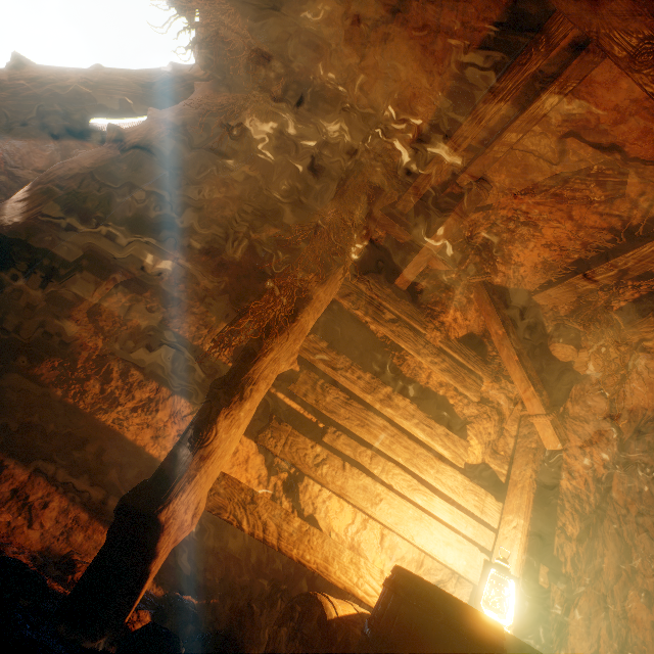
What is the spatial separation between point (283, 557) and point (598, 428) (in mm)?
3854

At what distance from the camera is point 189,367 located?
290 centimetres

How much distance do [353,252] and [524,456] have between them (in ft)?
8.43

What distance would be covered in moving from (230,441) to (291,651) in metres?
1.36

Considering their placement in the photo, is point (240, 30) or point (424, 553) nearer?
point (240, 30)

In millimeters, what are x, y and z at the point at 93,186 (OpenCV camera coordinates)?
(-1796, -1081, 2516)

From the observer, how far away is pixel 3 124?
2.77 metres

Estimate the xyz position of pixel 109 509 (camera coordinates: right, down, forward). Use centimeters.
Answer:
(-160, 135, 241)

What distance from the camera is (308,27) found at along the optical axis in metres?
2.95

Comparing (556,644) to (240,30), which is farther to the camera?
(556,644)

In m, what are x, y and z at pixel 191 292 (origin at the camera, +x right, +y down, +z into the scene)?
(-1.26, -0.32, 3.04)

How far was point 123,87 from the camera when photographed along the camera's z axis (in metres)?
3.14

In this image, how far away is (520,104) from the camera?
2.72 m

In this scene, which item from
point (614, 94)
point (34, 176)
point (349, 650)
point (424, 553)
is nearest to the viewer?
point (349, 650)

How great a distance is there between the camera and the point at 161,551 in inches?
73.3

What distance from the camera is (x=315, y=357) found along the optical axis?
291cm

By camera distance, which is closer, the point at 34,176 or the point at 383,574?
the point at 383,574

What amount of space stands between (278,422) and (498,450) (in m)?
2.52

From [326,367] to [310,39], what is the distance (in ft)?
9.86

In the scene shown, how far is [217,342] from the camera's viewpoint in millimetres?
2289

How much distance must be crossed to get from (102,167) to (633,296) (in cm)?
502

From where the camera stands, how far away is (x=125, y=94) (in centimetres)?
316

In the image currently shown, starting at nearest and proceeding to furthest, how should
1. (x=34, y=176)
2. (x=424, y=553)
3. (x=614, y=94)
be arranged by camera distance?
(x=614, y=94), (x=34, y=176), (x=424, y=553)
